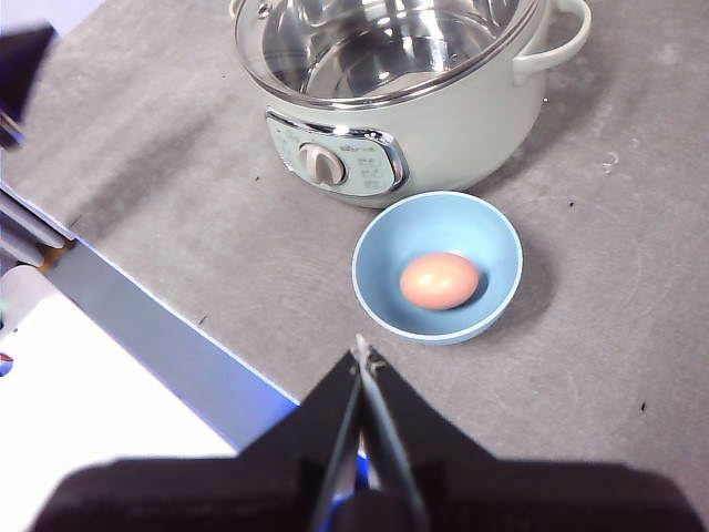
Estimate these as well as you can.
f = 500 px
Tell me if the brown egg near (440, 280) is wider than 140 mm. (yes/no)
No.
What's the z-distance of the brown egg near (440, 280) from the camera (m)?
0.365 m.
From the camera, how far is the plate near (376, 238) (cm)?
38.2 cm.
